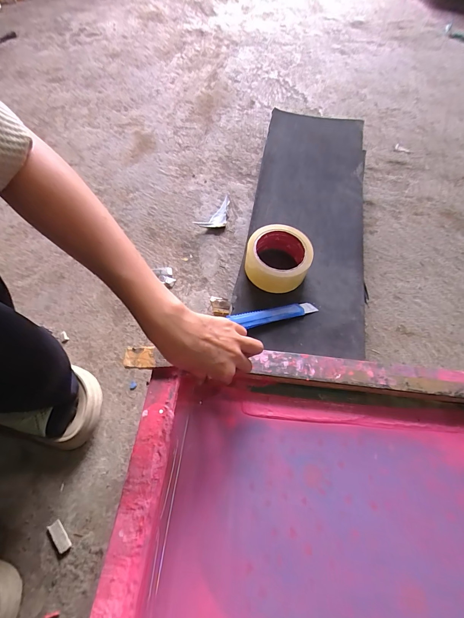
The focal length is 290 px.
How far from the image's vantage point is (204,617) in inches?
10.77

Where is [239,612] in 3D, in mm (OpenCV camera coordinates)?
(7, 290, 275)

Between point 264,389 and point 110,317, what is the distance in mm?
295

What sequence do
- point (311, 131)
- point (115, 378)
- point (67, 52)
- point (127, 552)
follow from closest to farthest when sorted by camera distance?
1. point (127, 552)
2. point (115, 378)
3. point (311, 131)
4. point (67, 52)

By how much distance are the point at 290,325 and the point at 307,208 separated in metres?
0.249

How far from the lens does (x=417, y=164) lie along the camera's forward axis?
690mm

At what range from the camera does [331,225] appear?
51.1cm

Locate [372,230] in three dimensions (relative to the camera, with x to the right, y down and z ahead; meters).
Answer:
(0.288, -0.161, 0.590)

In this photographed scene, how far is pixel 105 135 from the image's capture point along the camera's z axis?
2.478ft

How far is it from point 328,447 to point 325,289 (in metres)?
0.228

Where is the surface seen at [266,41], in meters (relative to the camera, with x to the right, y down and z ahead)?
(0.124, -0.971, 1.049)

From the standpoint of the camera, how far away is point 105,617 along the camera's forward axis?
251mm

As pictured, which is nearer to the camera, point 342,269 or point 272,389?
point 272,389

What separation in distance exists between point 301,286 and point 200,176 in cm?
38.9

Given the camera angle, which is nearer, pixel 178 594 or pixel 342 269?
pixel 178 594

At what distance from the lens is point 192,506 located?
0.311 meters

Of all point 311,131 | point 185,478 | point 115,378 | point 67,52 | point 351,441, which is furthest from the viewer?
point 67,52

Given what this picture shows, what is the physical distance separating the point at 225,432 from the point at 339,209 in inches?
16.88

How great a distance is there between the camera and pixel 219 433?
34.8 cm

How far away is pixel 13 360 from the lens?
0.324 m

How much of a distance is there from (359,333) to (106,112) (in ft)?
2.928

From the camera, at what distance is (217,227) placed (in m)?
0.581
